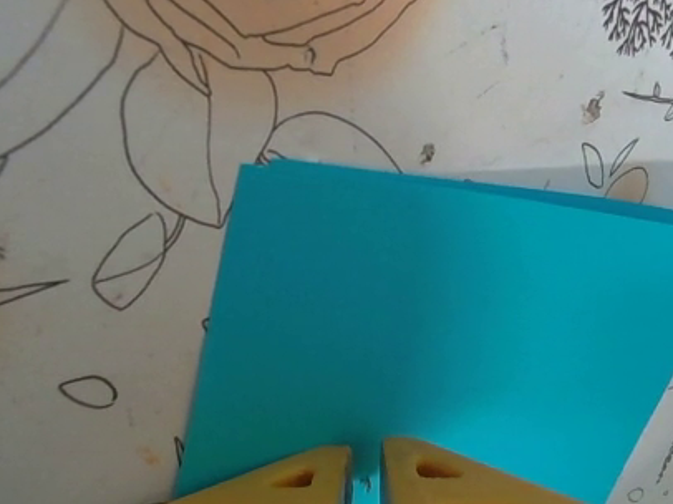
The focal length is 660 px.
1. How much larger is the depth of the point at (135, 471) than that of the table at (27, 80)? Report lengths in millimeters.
22
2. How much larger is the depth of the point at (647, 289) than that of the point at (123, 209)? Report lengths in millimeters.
46
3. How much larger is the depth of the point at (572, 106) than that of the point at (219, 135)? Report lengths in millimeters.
28
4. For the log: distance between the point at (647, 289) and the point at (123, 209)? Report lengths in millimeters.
85
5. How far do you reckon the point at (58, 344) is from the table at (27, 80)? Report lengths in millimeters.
25
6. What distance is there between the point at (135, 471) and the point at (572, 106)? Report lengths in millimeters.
74
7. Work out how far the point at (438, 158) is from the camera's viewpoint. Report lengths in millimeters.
80
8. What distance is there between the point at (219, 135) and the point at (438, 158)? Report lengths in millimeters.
29
